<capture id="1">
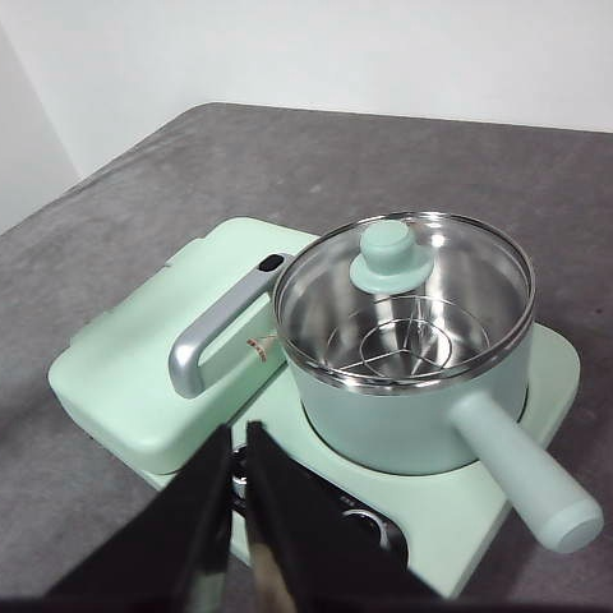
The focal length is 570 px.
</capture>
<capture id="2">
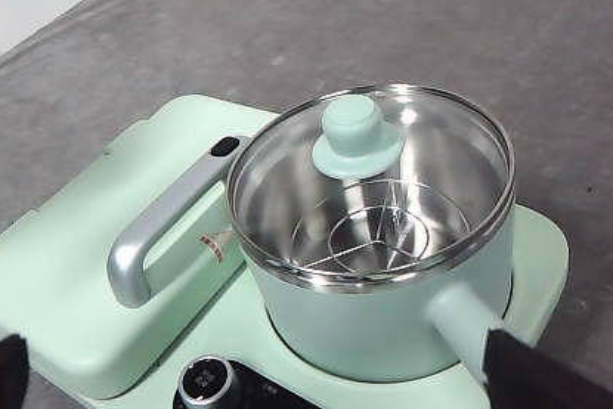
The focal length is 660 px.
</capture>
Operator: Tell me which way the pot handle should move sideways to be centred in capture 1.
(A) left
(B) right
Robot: (A)
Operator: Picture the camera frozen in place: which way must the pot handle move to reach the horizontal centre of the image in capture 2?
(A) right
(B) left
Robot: (A)
